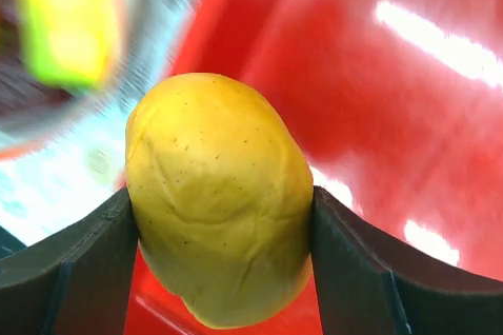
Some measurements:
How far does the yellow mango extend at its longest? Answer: 8.5cm.
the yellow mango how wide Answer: 5.7cm.
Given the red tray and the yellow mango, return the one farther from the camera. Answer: The red tray.
